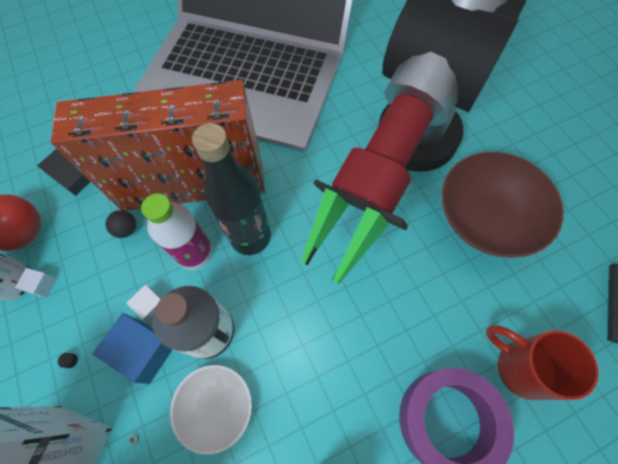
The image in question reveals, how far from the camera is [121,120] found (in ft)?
1.439

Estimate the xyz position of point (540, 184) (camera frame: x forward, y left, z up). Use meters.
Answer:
(0.548, -0.320, 0.066)

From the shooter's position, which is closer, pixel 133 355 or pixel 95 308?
pixel 133 355

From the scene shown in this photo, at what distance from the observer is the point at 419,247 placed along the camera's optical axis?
21.79 inches

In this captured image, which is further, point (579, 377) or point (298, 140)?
point (298, 140)

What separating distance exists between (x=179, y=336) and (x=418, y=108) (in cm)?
33.6

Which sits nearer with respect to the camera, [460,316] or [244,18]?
[460,316]

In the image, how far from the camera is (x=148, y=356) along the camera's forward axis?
1.509 feet

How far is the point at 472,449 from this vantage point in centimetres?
45.4

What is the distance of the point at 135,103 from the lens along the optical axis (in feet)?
1.467

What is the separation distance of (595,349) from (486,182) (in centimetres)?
25.5

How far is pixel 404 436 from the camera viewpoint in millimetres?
454

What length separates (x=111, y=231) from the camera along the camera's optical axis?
21.27 inches

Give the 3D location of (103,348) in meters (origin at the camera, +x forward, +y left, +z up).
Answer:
(0.465, 0.241, -0.137)

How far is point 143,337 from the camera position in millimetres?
468

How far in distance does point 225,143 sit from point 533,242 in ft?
1.381

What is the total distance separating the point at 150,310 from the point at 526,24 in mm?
789
